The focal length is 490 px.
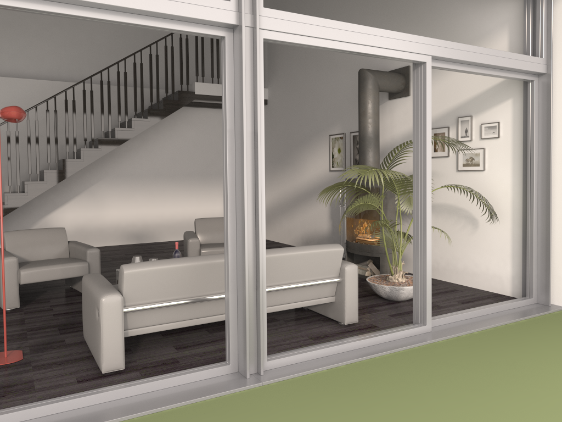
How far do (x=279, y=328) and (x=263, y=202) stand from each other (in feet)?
4.80

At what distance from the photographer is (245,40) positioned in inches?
120

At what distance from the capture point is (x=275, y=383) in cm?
303

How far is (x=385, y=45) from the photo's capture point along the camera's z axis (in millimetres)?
3590

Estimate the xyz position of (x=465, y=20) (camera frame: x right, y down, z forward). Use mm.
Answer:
(2081, -1931, 5480)

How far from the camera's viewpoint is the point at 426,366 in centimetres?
326

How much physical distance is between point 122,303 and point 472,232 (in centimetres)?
394

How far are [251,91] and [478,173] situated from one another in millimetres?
3343

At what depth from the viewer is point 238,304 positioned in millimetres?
3128

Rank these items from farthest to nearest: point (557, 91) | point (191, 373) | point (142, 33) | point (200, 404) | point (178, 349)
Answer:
point (142, 33) > point (557, 91) > point (178, 349) > point (191, 373) > point (200, 404)

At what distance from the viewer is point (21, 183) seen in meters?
8.40

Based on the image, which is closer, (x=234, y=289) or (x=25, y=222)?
(x=234, y=289)

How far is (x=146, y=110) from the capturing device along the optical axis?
27.9ft

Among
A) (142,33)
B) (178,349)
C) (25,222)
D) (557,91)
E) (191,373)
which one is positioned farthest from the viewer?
(142,33)

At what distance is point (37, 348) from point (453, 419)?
297 centimetres

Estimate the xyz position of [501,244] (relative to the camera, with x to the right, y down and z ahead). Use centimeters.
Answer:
(234, 56, 515)

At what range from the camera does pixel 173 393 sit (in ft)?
9.35

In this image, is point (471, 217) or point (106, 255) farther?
point (106, 255)

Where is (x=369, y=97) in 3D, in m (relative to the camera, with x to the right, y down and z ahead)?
(1.10, -1.17, 6.03)

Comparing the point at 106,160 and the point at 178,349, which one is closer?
the point at 178,349

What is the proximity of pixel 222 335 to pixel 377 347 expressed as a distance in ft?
4.08

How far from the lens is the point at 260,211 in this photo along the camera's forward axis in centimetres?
306

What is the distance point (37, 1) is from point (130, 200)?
23.2 feet
